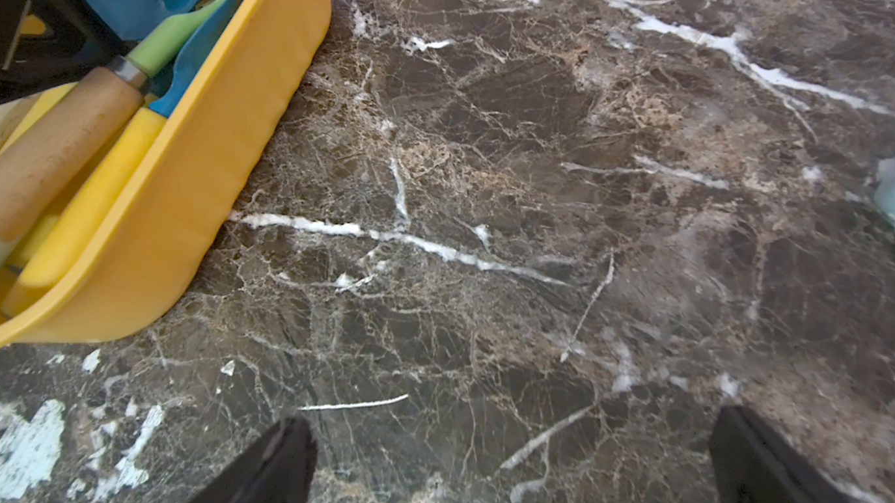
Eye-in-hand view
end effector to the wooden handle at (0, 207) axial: 9.6cm
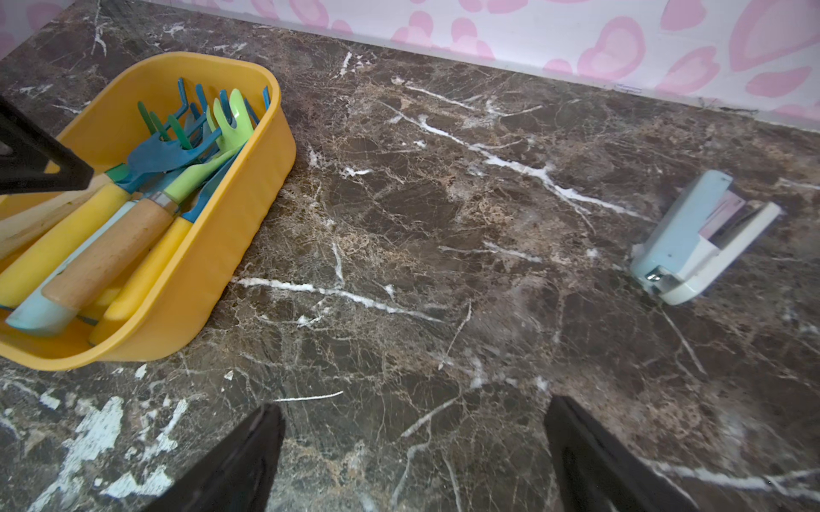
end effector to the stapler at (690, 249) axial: 12.0cm
